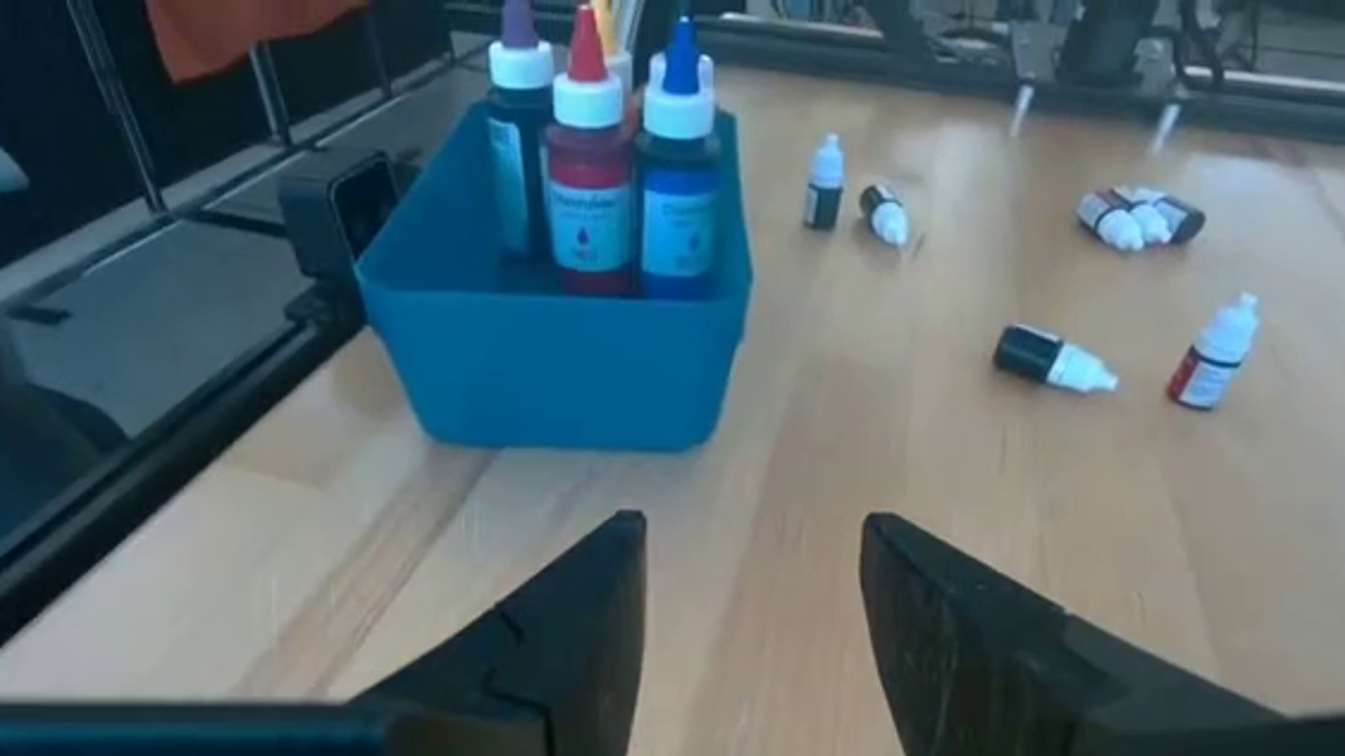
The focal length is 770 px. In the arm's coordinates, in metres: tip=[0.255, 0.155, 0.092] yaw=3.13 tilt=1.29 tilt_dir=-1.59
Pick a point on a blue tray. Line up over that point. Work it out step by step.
Blue tray: at (563, 335)
Going straight down, the gripper lands: below the picture
Error right in the picture ≈ -0.050 m
Error up in the picture ≈ 0.131 m
Picture right, in the arm's axes = (cos(yaw), sin(yaw)) = (cos(3.13), sin(3.13)) = (-1.000, 0.012)
Picture up, in the arm's axes = (-sin(yaw), cos(yaw)) = (-0.012, -1.000)
Move = error right × picture right + error up × picture up = -0.050 × (-1.000, 0.012) + 0.131 × (-0.012, -1.000) = (0.048, -0.132) m
New position = tip + move = (0.255, 0.155) + (0.048, -0.132) = (0.303, 0.023) m
Distance to move = √(0.048² + (-0.132)²) = 0.140 m
Lined up before moving (within 0.02 m)? 0.140 ≥ 0.02, so no
